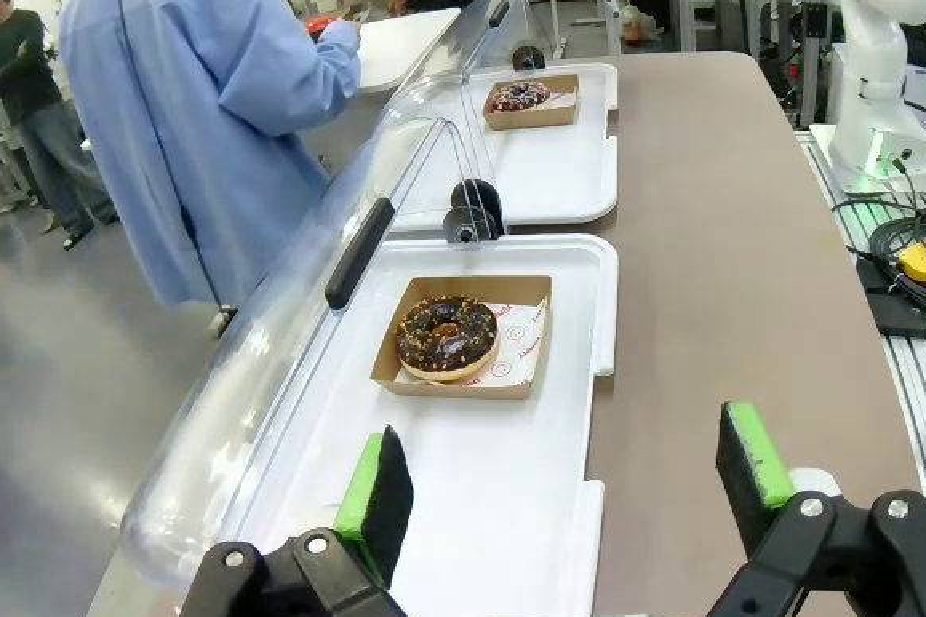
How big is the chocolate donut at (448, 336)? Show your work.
Physical size ≈ 9.1 cm
Edges: (395, 338), (496, 338)
Apparent size = 496 − 395 = 101 px
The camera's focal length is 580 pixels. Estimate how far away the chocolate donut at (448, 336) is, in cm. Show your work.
Depth = focal length × physical size ÷ apparent size = 580 × 9.1 ÷ 101 = 52.3 cm
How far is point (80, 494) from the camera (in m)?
1.481
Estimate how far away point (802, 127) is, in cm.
230.2
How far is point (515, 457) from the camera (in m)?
0.430
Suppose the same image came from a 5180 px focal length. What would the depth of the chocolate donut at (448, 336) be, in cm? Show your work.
Depth = focal length × physical size ÷ apparent size = 5180 × 9.1 ÷ 101 = 466.7 cm
